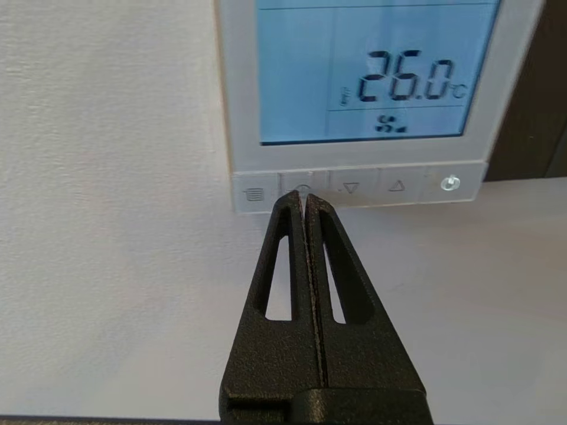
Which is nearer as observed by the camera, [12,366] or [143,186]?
[143,186]

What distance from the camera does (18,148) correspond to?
12.2 cm

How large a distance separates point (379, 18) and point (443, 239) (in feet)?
0.318

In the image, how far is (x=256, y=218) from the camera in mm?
149

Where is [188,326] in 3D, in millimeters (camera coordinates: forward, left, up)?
(177, 45, -53)

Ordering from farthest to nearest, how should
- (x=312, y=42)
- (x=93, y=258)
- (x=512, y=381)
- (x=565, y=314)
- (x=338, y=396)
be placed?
(x=512, y=381), (x=565, y=314), (x=93, y=258), (x=312, y=42), (x=338, y=396)

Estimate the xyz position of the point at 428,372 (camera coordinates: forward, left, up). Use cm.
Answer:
(20.7, -7.8, -8.7)

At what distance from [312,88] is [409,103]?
0.028 meters

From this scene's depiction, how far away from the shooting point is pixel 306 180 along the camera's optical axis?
0.395 ft

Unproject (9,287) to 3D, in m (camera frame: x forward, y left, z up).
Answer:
(0.152, 0.113, -0.031)

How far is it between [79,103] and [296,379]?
0.104 meters

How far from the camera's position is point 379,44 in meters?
0.098

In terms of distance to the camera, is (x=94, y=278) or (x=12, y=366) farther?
(x=12, y=366)

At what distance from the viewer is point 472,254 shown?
0.166 metres

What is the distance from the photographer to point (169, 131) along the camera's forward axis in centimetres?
12.6

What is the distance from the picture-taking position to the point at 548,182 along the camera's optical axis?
15.1 cm

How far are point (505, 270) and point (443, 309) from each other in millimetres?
32

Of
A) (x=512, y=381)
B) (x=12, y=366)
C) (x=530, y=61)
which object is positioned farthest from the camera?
(x=512, y=381)

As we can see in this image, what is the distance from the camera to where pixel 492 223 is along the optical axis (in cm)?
15.9

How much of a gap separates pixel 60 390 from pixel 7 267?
82 mm

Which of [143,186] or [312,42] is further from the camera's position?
[143,186]

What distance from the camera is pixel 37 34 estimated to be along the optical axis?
106mm

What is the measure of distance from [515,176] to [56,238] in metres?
0.173
